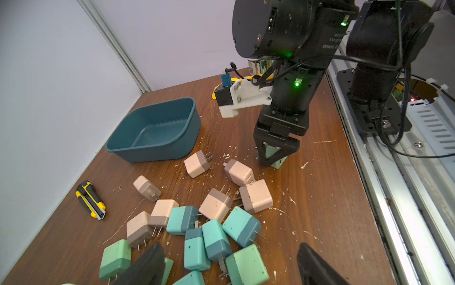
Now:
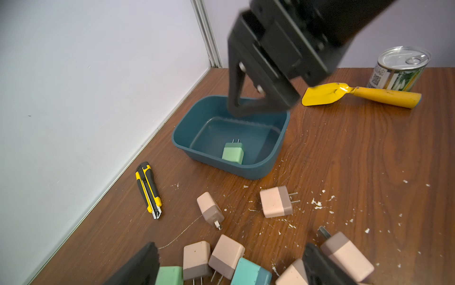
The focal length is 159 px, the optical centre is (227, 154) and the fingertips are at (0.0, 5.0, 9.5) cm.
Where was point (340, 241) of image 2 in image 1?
[231, 163]
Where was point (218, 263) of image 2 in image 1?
[155, 218]
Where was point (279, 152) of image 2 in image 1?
[198, 133]
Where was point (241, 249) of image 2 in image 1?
[173, 202]
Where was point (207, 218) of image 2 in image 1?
[142, 192]
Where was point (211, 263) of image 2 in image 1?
[150, 222]
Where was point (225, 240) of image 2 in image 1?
[160, 202]
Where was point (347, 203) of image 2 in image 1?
[244, 147]
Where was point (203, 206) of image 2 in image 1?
[139, 185]
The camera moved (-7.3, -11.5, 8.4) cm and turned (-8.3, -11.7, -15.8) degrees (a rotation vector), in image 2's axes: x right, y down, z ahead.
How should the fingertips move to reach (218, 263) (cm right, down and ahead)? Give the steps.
Same point in image 1: (155, 218)
Lens distortion: small
Without the rotation = (155, 218) rotated by (8.3, 11.7, 15.8) degrees = (183, 174)
Shift in y = 174 - 263 = -89 px
Pixels from centre = 174 - 154 = 20 px
Depth = (focal length × move down - pixels from centre × move ahead) / shift = (159 × (-11.5) - 20 × 8.4) / (-89) = (-1828.5 - 168) / (-89) = -1996.5 / (-89) = 22.4 cm
Right of the camera ≈ -1.3 cm
Down from the camera ≈ 14.1 cm
From the fingertips = (right, down, depth) - fingertips = (-1.3, 14.1, 22.4) - (0.0, 5.0, 9.5) = (-1.3, 9.1, 12.9) cm
Between the fingers? no
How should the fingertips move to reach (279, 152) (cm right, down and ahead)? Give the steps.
Same point in image 1: (198, 133)
Lens distortion: small
Without the rotation = (198, 133) rotated by (8.3, 11.7, 15.8) degrees = (240, 107)
Shift in y = 107 - 152 = -45 px
Pixels from centre = 107 - 154 = -47 px
Depth = (focal length × move down - pixels from centre × move ahead) / shift = (159 × (-11.5) - (-47) × 8.4) / (-45) = (-1828.5 - (-394.8)) / (-45) = -1433.7 / (-45) = 31.9 cm
Right of the camera ≈ 10.3 cm
Down from the camera ≈ -0.4 cm
From the fingertips = (right, down, depth) - fingertips = (10.3, -0.4, 31.9) - (0.0, 5.0, 9.5) = (10.3, -5.4, 22.4) cm
Between the fingers? no
